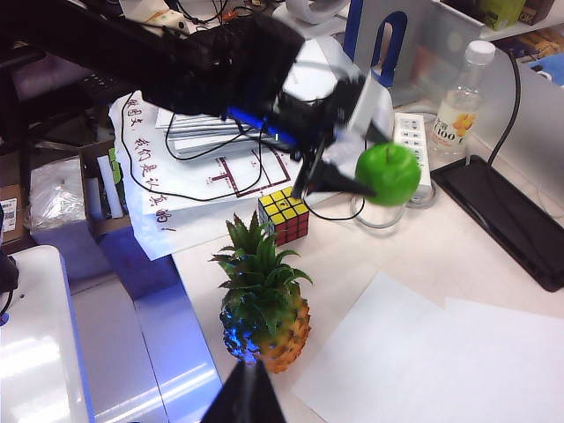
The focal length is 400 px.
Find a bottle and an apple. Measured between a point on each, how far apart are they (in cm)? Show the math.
Bottle: at (461, 103), depth ≈ 65.1 cm
Apple: at (389, 167), depth ≈ 47.7 cm
Difference across the image ≈ 20.2 cm
Depth difference = 65.1 - 47.7 = 17.4 cm
Distance = sqrt(difference across the image^2 + depth difference^2) = sqrt(20.2^2 + 17.4^2) = 26.7 cm
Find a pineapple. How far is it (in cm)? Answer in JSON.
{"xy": [265, 317], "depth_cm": 36.6}
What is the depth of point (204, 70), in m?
0.411
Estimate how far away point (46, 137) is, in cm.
161.3
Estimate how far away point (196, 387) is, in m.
1.185
